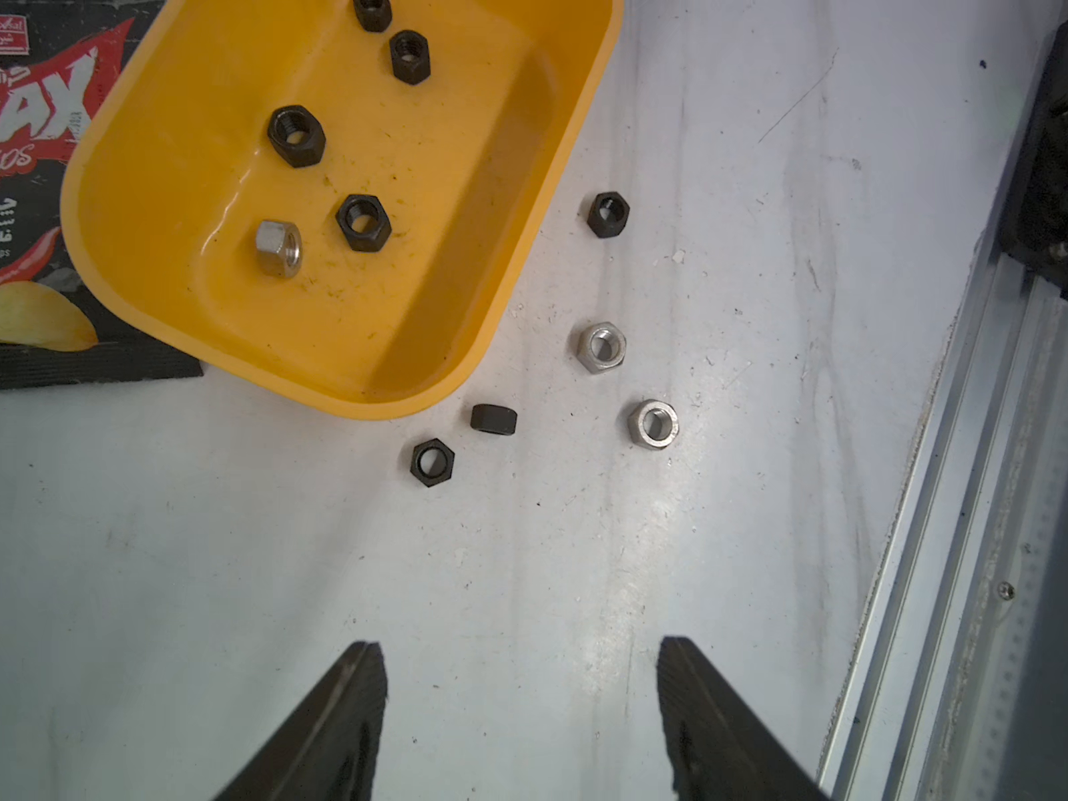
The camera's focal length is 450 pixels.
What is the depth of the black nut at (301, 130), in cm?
21.6
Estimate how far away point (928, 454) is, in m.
0.28
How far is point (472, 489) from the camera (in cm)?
23.3
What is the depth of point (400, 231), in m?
0.24
